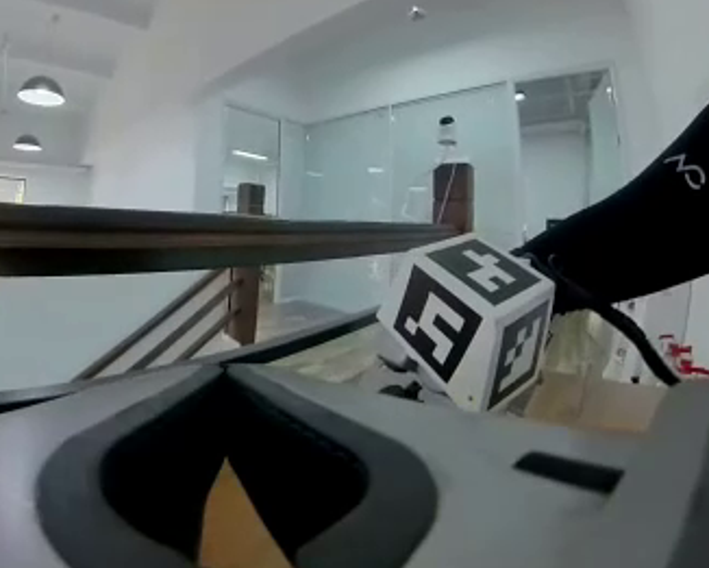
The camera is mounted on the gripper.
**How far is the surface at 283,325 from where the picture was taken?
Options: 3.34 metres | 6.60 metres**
3.34 metres

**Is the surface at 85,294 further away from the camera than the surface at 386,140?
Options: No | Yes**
No

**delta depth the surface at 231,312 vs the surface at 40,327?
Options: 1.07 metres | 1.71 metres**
1.07 metres

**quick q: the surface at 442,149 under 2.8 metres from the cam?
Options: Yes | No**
Yes

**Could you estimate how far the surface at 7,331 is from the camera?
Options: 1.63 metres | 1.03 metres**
1.03 metres

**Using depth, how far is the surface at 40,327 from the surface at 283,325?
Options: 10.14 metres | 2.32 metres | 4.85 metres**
2.32 metres

